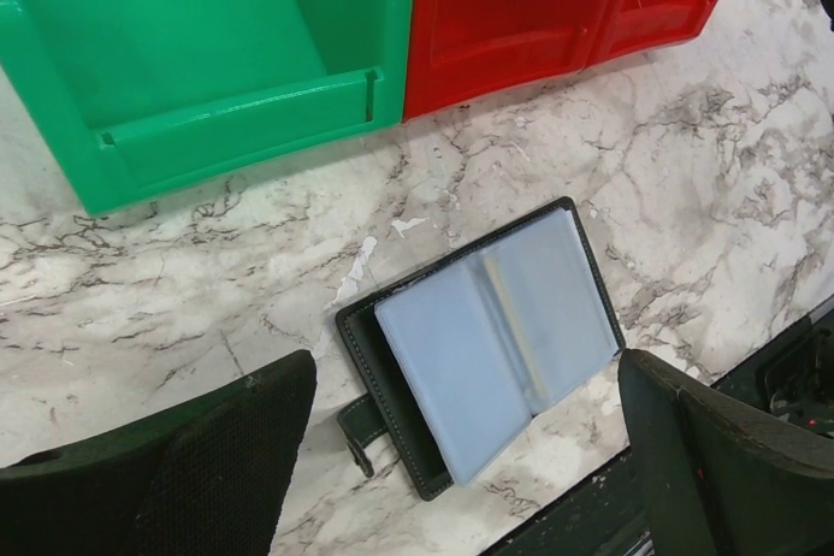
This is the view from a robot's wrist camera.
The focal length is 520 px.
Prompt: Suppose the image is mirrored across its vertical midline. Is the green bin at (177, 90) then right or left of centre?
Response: right

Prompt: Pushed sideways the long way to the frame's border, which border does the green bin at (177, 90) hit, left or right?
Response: right

